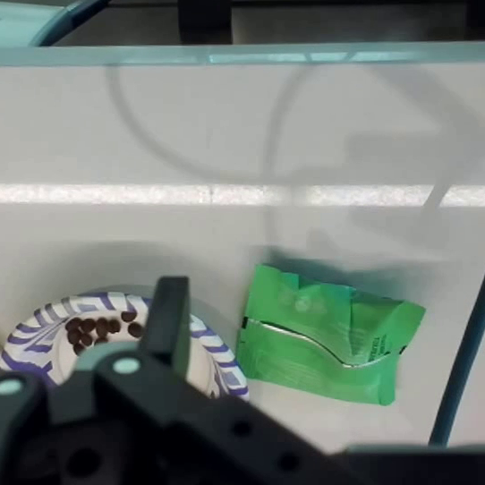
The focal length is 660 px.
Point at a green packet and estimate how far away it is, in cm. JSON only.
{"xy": [327, 334], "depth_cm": 37.1}
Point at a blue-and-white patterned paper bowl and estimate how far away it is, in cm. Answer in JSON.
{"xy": [38, 352], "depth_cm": 39.6}
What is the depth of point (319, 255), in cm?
37.0
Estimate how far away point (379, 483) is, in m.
0.085
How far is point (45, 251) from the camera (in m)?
0.381
